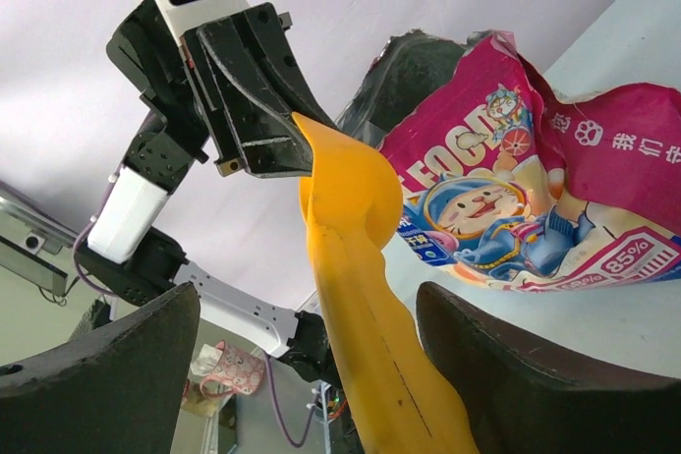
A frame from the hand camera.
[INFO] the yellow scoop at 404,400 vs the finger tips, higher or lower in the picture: lower
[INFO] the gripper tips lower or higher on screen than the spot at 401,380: higher
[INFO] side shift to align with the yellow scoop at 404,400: right: 24 mm
